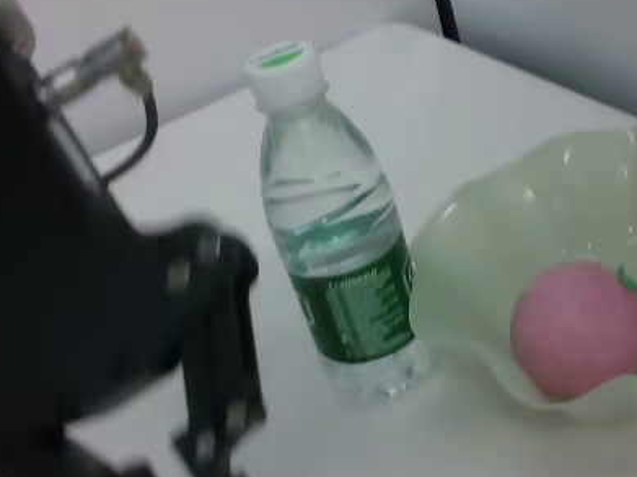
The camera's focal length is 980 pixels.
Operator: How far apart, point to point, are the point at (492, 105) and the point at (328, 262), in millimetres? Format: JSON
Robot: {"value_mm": 319}
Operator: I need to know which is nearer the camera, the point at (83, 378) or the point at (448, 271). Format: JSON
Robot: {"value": "point at (83, 378)"}
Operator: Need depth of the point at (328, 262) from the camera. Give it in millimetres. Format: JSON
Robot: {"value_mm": 448}
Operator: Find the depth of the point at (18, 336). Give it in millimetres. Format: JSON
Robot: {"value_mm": 268}
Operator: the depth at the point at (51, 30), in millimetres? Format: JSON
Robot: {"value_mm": 812}
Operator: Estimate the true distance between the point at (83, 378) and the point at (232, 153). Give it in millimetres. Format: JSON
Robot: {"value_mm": 525}
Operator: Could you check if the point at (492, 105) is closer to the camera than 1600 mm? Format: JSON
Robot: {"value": true}
